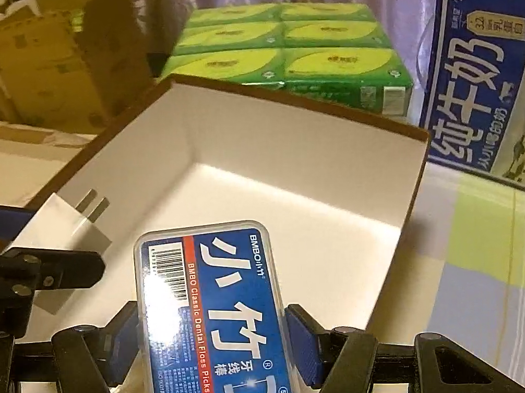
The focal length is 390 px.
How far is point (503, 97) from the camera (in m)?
0.284
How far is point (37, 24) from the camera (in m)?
0.857
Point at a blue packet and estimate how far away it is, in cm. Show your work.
Pixel: (216, 350)
Opposite edges: (141, 331), (283, 319)
Apparent size = sqrt((283 - 141)^2 + (331 - 319)^2) = 143 px
Physical size: about 4.6 cm
Distance from the camera = focal length * physical size / apparent size = 390 * 4.6 / 143 = 12.5 cm
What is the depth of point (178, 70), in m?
0.402
